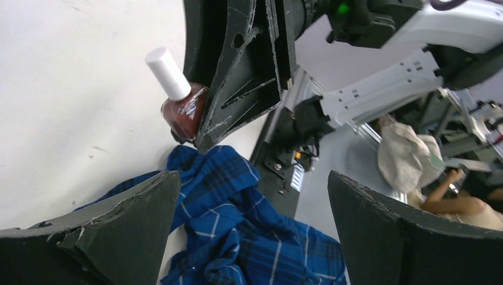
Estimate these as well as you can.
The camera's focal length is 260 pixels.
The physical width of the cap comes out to 0.015 m.
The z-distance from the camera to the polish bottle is 0.166 m.
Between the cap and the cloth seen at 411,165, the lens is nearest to the cap.
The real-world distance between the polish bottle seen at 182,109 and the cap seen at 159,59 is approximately 0.033 m.
